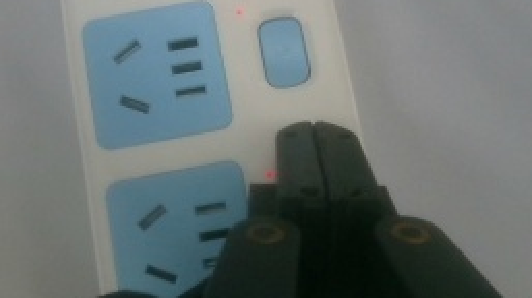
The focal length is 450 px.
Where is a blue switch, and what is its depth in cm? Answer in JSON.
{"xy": [280, 32], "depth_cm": 11.5}
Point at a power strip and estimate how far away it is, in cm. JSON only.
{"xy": [203, 44], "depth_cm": 11.4}
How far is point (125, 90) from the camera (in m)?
0.113
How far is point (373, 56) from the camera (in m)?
0.145
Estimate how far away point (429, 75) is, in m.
0.144
